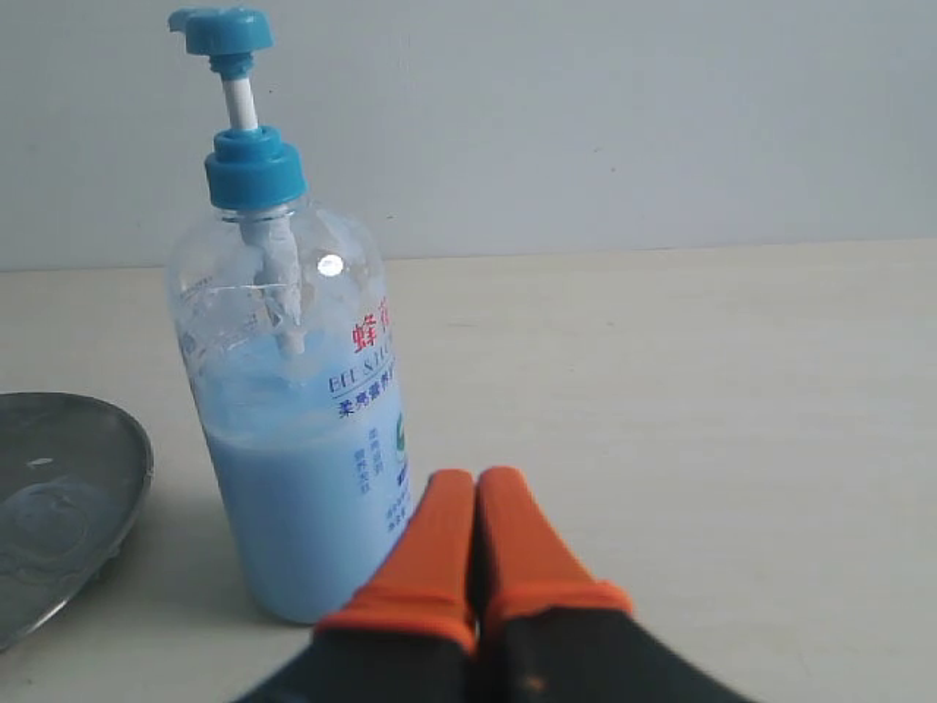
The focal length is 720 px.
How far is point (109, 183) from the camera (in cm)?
68.7
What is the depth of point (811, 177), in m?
0.652
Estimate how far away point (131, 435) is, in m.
0.450
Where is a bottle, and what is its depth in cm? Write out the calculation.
Location: (278, 292)
Edges: (177, 326), (385, 296)
Apparent span = √((385 - 177)² + (326 - 296)²) = 210 px
Real span ≈ 8.2 cm
Depth = focal length × real span / apparent span = 720 × 8.2 / 210 = 28.1 cm
